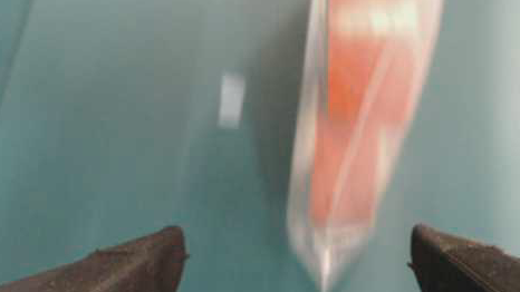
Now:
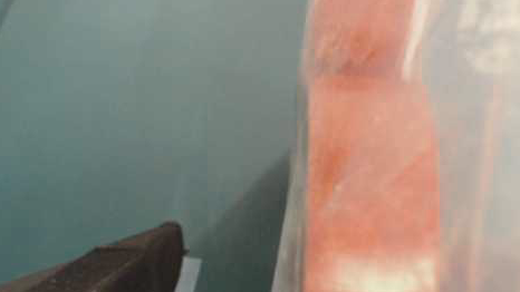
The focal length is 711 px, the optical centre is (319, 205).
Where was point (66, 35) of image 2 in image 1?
out of view
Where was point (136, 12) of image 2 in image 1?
out of view
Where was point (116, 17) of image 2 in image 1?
out of view
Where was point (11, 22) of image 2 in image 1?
out of view
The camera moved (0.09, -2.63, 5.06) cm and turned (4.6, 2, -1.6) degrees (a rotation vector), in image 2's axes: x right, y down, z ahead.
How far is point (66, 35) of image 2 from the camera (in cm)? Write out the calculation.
Same point in image 1: out of view, so can't triangulate
Depth by eye ≈ 20.4 cm
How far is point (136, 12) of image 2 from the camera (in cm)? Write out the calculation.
Same point in image 1: out of view, so can't triangulate
Depth by eye ≈ 21.0 cm
